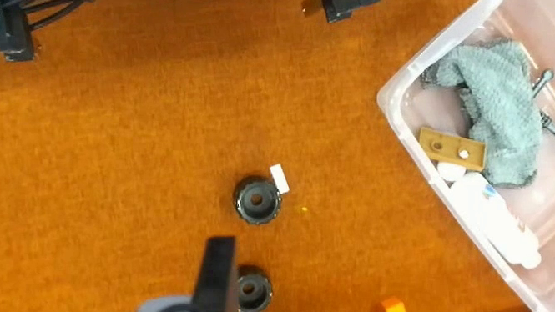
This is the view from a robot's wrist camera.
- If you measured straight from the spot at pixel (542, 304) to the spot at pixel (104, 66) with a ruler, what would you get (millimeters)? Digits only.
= 612
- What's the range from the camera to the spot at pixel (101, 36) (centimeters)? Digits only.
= 73.2
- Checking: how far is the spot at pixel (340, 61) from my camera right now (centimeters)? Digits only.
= 78.5
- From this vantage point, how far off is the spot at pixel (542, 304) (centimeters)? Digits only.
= 75.3
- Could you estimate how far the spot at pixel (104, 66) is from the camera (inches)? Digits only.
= 28.9
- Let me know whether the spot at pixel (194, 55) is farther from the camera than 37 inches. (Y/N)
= N
